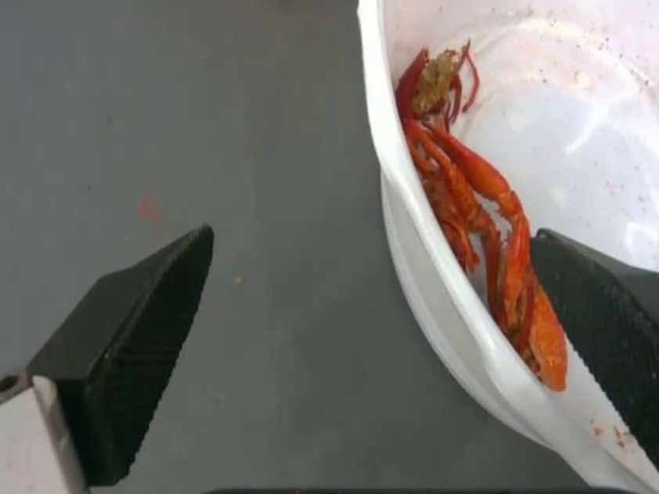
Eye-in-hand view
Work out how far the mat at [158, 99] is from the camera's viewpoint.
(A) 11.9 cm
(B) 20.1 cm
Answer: (B)
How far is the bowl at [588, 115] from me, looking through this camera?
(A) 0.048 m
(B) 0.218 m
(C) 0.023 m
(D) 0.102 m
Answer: (B)
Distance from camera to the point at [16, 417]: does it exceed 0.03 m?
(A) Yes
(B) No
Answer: (A)
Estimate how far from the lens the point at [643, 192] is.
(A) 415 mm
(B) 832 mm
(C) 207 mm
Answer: (C)
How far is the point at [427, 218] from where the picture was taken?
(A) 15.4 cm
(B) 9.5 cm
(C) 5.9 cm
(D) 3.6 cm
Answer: (B)
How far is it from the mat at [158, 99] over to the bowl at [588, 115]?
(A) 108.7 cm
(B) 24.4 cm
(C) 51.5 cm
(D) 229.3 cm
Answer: (B)
